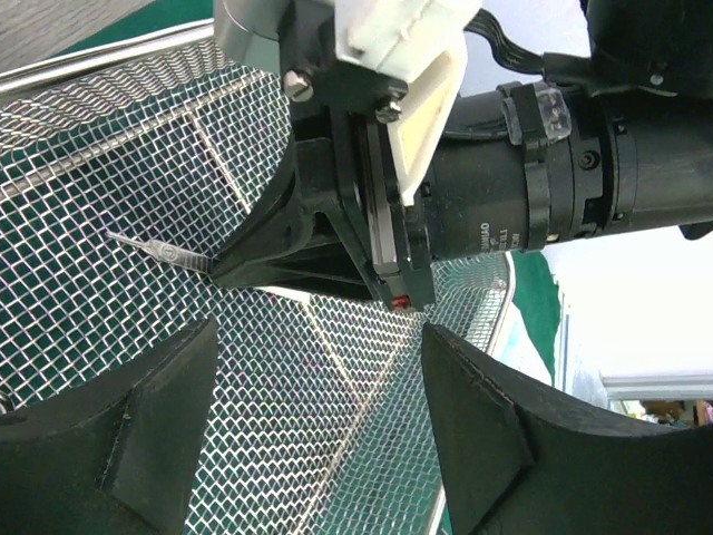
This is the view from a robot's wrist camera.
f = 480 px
Depth to the point at (481, 104), please.
Answer: 16.1 cm
Tell me which of the point at (625, 184) and the point at (350, 409) sits nearer to the lens.
Answer: The point at (625, 184)
Measured from the camera, is the point at (372, 154) farther than the point at (38, 252)? (Y/N)
Answer: N
Pick the farther one: the point at (166, 506) or the point at (665, 245).
Answer: The point at (665, 245)
Please determine how far apart the point at (665, 245) and the point at (481, 104) are.
Answer: 65.3 cm
